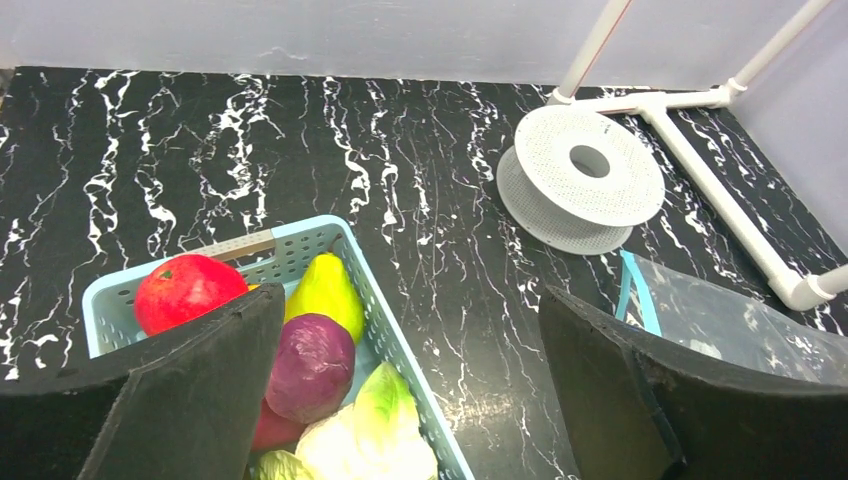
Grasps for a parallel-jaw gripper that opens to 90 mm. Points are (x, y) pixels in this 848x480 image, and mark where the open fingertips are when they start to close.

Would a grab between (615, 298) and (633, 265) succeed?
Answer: No

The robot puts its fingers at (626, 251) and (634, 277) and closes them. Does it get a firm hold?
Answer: No

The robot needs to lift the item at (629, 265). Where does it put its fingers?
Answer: [[607, 310], [656, 334]]

